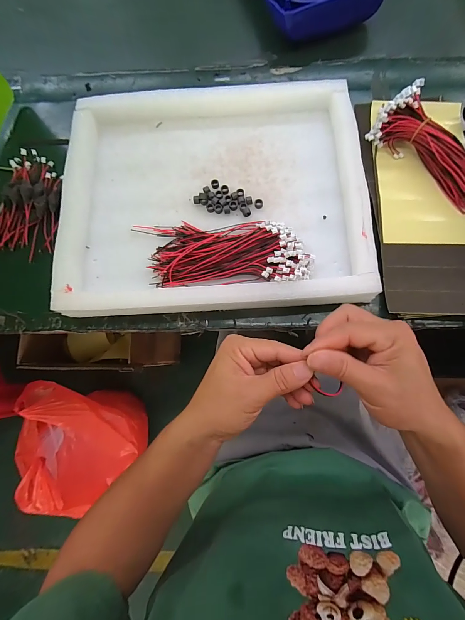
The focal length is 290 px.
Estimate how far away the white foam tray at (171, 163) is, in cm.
35.7
